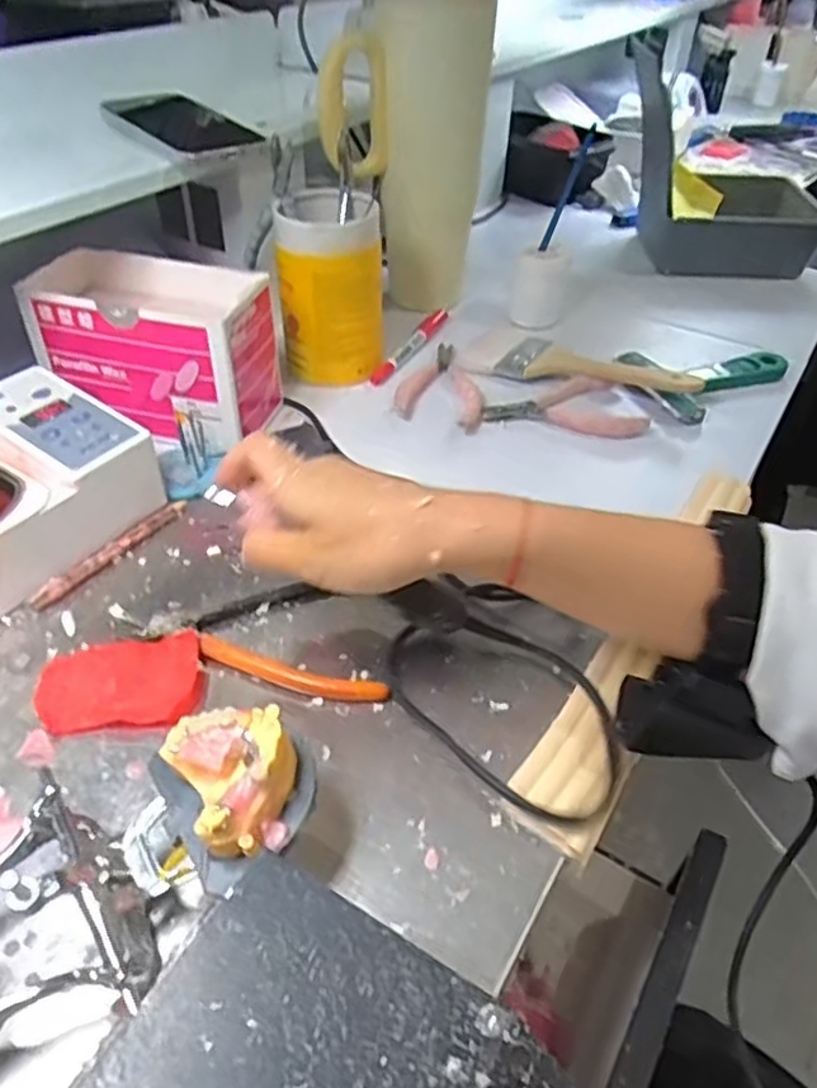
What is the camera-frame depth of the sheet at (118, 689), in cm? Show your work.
Edges: (33, 702), (204, 673)
Real size across the line of sight ≈ 9.1 cm
Size in pixels = √((204 - 33)² + (702 - 673)²) = 173 px
Focal length ≈ 740 px
Depth = focal length × real size / size in pixels = 740 × 9.1 / 173 = 38.9 cm
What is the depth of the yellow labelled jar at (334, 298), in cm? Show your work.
Edges: (324, 187), (336, 386)
Real size across the line of sight ≈ 16.3 cm
Size in pixels = √((336 - 324)² + (386 - 187)²) = 199 px
Depth = focal length × real size / size in pixels = 740 × 16.3 / 199 = 60.6 cm
